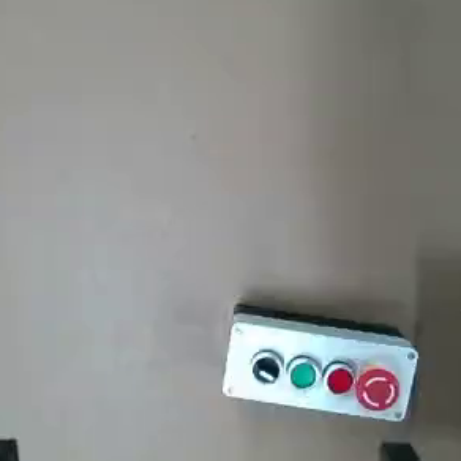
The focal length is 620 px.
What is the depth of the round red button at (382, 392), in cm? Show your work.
True span ≈ 3.8 cm
Endpoints: (358, 380), (396, 399)
Apparent span = √((396 - 358)² + (399 - 380)²) = 42 px
Distance from the camera = focal length · true span / apparent span = 620 · 3.8 / 42 = 56.1 cm
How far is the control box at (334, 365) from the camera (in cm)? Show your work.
True span ≈ 16.9 cm
Endpoints: (229, 350), (413, 377)
Apparent span = √((413 - 229)² + (377 - 350)²) = 186 px
Distance from the camera = focal length · true span / apparent span = 620 · 16.9 / 186 = 56.3 cm
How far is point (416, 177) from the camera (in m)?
0.590
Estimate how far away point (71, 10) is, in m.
0.568
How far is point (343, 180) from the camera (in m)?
0.592
